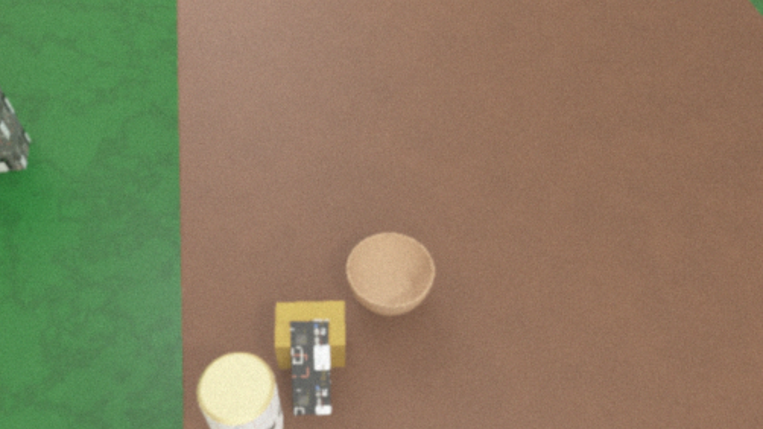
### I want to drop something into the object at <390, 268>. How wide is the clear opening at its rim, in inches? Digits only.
4

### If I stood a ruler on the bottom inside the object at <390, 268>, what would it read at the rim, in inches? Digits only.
2

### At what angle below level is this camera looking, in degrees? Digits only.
52

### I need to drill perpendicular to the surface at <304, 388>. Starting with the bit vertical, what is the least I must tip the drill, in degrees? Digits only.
46

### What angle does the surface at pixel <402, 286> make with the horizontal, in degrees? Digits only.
1

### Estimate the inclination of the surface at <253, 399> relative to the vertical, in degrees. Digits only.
90

